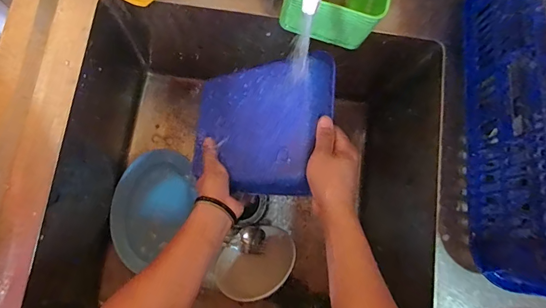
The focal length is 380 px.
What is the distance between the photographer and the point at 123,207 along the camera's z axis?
712 millimetres

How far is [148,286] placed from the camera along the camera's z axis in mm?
424

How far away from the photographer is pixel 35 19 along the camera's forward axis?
1.578 feet

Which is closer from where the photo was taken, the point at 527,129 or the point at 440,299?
the point at 527,129

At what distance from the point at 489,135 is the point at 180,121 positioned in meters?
0.546

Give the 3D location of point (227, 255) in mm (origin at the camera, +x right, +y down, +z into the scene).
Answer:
(-91, 196, 742)

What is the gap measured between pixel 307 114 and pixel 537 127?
0.786ft

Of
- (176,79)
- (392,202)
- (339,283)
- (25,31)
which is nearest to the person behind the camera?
(339,283)

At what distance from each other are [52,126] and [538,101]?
1.849 feet

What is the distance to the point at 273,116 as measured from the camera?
1.767 feet

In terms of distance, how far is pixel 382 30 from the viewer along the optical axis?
0.550 metres

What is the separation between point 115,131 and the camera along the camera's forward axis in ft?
2.297

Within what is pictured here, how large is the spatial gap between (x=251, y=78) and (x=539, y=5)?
0.348 metres

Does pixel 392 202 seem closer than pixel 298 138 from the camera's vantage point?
No

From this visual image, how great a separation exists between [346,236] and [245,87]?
270 millimetres

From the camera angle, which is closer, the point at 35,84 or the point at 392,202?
the point at 35,84

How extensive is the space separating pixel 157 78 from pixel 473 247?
0.614 m

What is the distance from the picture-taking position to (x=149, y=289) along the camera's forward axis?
1.381 ft

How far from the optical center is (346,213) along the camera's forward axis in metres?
0.454

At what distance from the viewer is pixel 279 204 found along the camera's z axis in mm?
789

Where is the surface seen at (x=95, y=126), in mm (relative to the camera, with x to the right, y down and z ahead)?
(-287, -45, 581)

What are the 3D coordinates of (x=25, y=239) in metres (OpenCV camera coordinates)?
(-0.311, 0.107, 0.451)

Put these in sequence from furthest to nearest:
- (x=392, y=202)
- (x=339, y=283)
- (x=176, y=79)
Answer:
1. (x=176, y=79)
2. (x=392, y=202)
3. (x=339, y=283)
